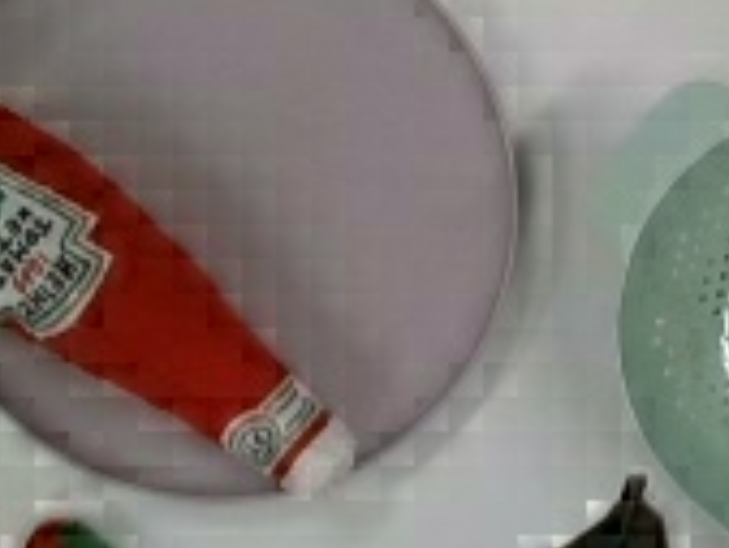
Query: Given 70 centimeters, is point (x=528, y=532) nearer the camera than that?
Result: Yes
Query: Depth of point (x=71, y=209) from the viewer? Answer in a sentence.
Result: Point (x=71, y=209) sits about 52.6 centimeters away.
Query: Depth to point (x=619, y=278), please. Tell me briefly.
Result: About 55.7 centimeters from the camera.
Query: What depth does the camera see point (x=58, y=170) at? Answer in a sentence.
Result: It's 53.1 centimeters away.
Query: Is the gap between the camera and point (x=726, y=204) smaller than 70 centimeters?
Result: Yes
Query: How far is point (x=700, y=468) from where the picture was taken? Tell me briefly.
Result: About 50.0 centimeters from the camera.
